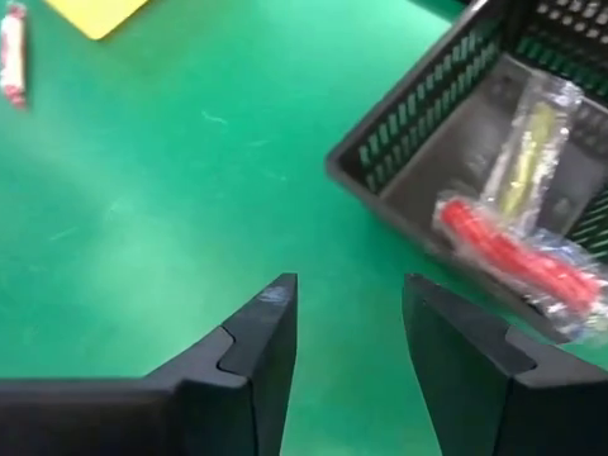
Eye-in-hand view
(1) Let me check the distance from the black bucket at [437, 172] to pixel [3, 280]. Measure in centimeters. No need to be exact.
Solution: Around 25 cm.
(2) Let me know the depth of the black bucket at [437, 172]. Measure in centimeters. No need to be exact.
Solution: Around 21 cm.
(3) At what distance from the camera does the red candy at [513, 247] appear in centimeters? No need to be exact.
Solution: Around 15 cm.
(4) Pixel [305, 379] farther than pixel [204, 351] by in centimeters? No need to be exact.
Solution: Around 13 cm.
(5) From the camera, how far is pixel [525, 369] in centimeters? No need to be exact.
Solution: Around 6 cm.
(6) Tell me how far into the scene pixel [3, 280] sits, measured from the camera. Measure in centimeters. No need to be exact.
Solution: Around 24 cm.
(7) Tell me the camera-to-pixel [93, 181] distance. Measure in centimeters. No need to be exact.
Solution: Around 25 cm.
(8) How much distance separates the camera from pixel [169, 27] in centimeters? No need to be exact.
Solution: Around 29 cm.
